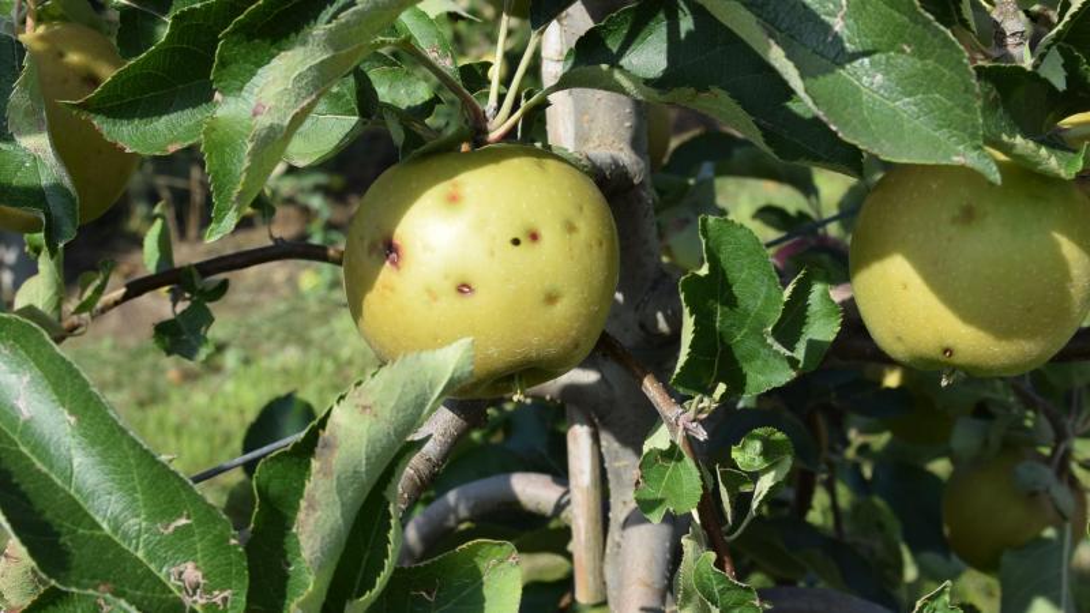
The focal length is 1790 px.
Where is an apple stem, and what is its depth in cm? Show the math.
Position in the image: (517, 81)
Opposite edges: (493, 128), (538, 30)
Apparent size = √((538 − 493)² + (128 − 30)²) = 108 px
Real size ≈ 2.9 cm
Depth = focal length × real size / apparent size = 1790 × 2.9 / 108 = 48.1 cm
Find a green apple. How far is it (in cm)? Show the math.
Position in the image: (484, 262)
Opposite edges: (345, 248), (615, 278)
Apparent size = √((615 − 345)² + (278 − 248)²) = 272 px
Real size ≈ 6.8 cm
Depth = focal length × real size / apparent size = 1790 × 6.8 / 272 = 44.8 cm
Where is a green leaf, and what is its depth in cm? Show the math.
Position in the image: (730, 316)
Opposite edges: (729, 219), (730, 393)
Apparent size = √((730 − 729)² + (393 − 219)²) = 174 px
Real size ≈ 4.5 cm
Depth = focal length × real size / apparent size = 1790 × 4.5 / 174 = 46.3 cm
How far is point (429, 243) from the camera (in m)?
0.443
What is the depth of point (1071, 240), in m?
0.458
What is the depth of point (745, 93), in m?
0.459
